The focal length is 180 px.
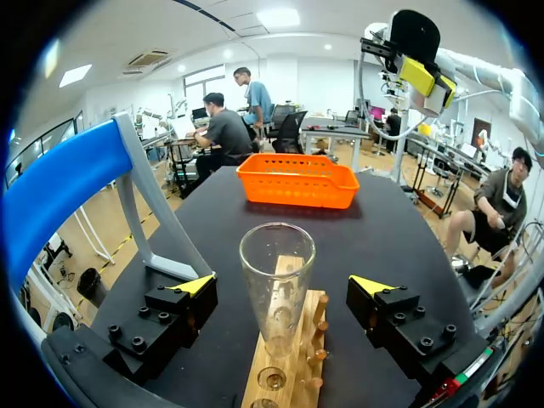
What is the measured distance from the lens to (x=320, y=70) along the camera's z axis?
3.726m

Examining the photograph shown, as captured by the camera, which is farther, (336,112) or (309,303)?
(336,112)

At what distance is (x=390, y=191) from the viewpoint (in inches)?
20.26

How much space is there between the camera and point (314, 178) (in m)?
0.383

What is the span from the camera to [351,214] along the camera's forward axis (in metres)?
0.416

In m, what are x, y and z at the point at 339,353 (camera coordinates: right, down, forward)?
(0.075, 0.179, 0.170)

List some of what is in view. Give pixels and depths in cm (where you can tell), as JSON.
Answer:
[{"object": "clear glass test tube", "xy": [276, 281]}, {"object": "wooden rack", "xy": [289, 366], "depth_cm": 15.0}, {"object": "orange tray", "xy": [297, 180], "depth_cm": 39.5}]

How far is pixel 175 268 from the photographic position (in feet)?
0.883

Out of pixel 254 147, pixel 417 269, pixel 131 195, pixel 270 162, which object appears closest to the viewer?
pixel 131 195

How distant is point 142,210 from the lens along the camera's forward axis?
1875 mm

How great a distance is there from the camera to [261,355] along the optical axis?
164 mm

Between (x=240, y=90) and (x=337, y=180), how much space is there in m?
5.334

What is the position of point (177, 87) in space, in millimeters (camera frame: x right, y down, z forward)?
(-3540, -4295, 4275)

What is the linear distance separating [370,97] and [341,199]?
5370mm

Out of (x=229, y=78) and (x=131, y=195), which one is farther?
(x=229, y=78)

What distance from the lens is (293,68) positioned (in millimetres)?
3735

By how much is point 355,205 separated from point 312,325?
34.1cm

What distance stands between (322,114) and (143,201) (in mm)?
3555
